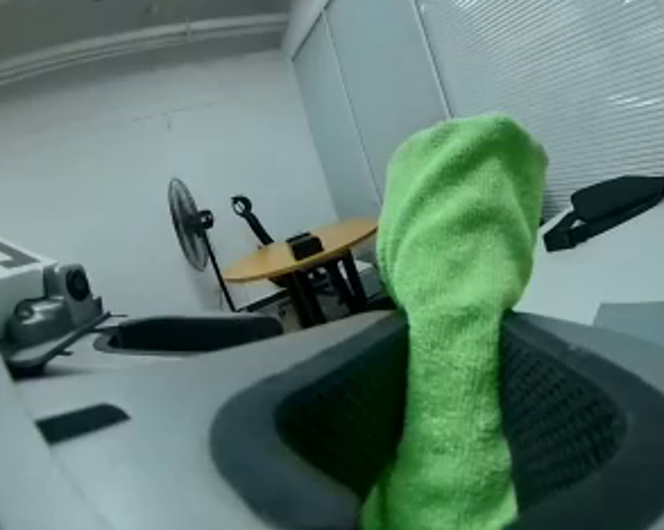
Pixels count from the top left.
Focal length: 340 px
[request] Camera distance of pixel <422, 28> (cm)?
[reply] 133.6cm.
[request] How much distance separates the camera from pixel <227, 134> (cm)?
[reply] 326.7cm.
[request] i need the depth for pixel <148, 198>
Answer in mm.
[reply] 3198mm.
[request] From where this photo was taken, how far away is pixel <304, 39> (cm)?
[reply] 269.9cm.
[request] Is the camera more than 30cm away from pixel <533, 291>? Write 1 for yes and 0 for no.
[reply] 1
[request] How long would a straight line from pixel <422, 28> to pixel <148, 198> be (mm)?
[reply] 2866mm.
